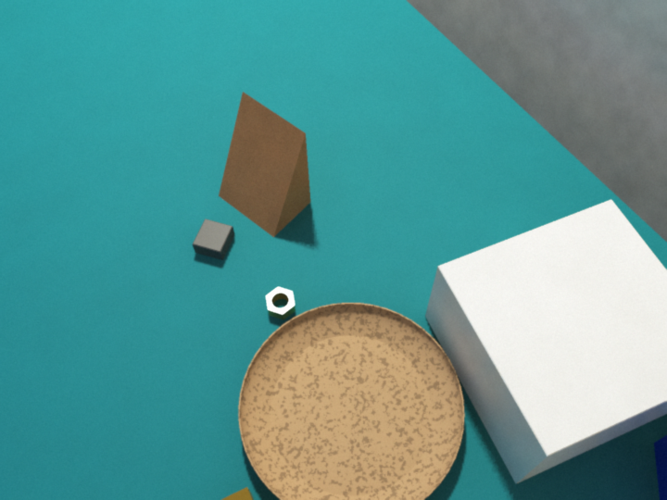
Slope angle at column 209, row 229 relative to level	0°
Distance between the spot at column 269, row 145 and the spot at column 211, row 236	0.109 meters
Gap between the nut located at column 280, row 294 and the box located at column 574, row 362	0.125 meters
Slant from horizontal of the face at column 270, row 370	27°
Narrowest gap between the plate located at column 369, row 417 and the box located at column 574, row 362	0.006 meters
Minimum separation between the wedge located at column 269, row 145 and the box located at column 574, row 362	0.173 meters
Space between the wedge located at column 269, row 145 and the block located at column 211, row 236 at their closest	0.024 meters
